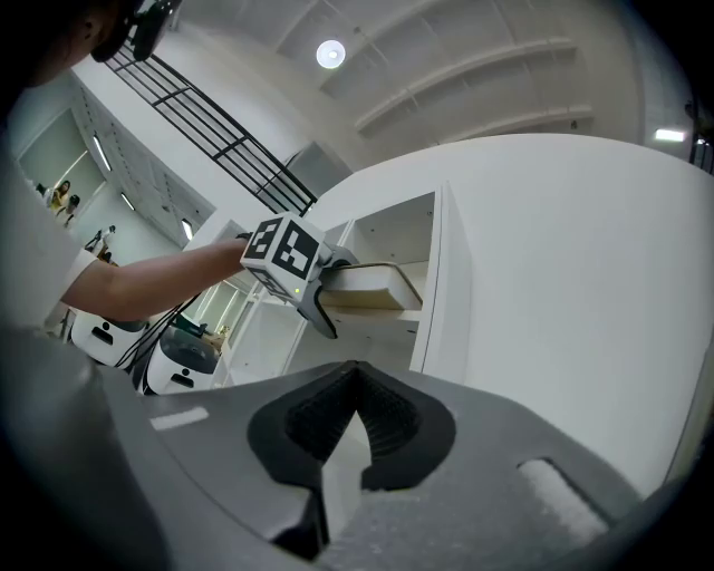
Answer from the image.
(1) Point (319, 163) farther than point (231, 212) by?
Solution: 148.0 centimeters.
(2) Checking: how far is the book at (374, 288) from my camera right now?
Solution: 21.7 centimeters.
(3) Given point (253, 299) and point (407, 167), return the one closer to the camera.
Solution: Point (253, 299).
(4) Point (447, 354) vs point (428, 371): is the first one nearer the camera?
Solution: No.
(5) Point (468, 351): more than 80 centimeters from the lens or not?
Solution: No.
